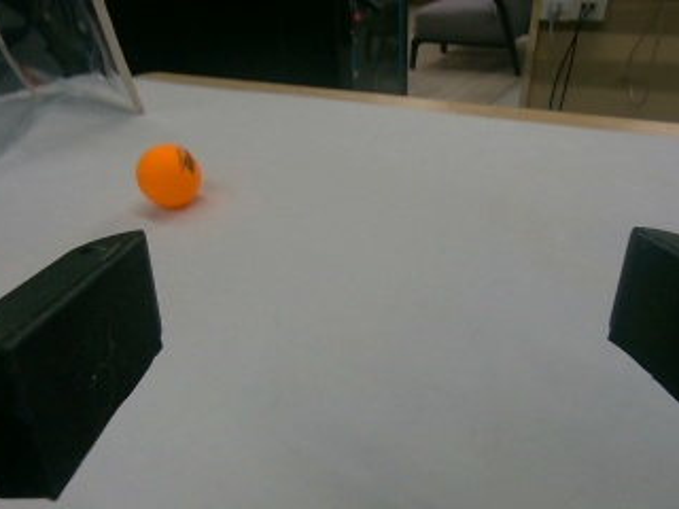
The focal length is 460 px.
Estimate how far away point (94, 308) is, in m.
0.070
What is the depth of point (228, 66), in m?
1.390
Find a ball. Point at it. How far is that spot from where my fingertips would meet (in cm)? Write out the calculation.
Where the fingertips would meet: at (387, 281), depth ≈ 11.2 cm
Ball: at (168, 177), depth ≈ 28.5 cm
Forward = object depth - fingertip depth = 28.5 - 11.2 = 17.3 cm
Right of the fingertips ≈ -12.2 cm
Down from the fingertips ≈ -5.4 cm
Total distance = sqrt(forward^2 + right^2 + down^2) = sqrt(17.3^2 + (-12.2)^2 + (-5.4)^2) = 21.8 cm
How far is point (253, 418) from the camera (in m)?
0.165
